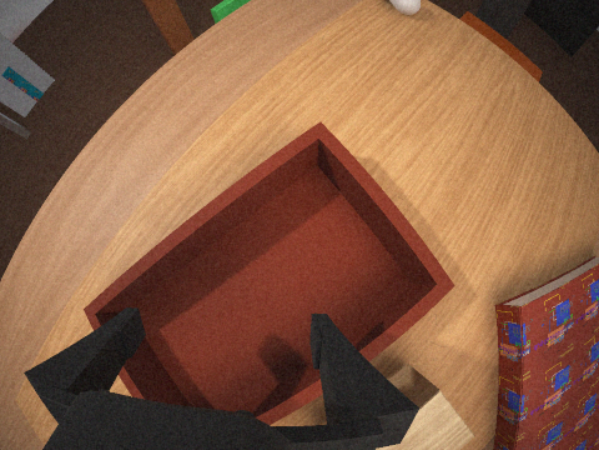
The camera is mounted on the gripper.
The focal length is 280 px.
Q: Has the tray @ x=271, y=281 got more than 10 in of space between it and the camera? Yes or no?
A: no
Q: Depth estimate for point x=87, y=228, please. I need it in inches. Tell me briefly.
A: About 7.4 in.
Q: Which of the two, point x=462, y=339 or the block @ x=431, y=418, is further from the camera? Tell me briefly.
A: Probably point x=462, y=339.
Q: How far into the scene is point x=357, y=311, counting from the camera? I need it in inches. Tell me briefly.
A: Around 6.6 in.
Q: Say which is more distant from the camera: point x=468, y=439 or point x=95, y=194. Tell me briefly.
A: Point x=95, y=194, I'd say.
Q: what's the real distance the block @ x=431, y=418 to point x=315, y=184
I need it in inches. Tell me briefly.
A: ~6.1 in
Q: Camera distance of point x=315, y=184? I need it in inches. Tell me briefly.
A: Roughly 7.2 in.
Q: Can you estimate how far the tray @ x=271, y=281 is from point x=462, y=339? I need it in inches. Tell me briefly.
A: Somewhere around 5.5 in.
